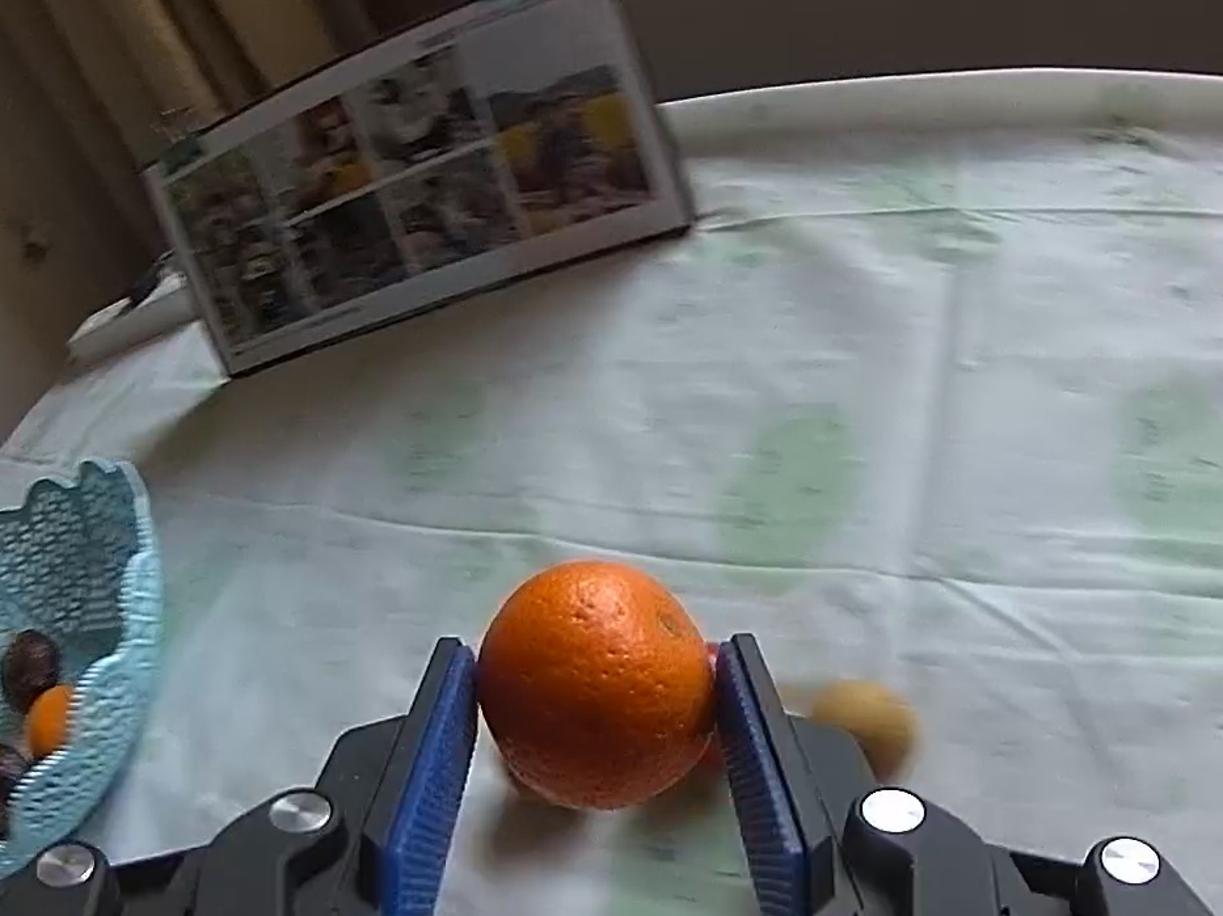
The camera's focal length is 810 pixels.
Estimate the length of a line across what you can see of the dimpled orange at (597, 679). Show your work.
Actual size ~ 3.9 cm
Opposite edges: (591, 560), (605, 810)
Apparent size = sqrt((605 - 591)**2 + (810 - 560)**2) = 250 px
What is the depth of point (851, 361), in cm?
27.1
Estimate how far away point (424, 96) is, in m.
0.365
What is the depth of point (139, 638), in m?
0.238
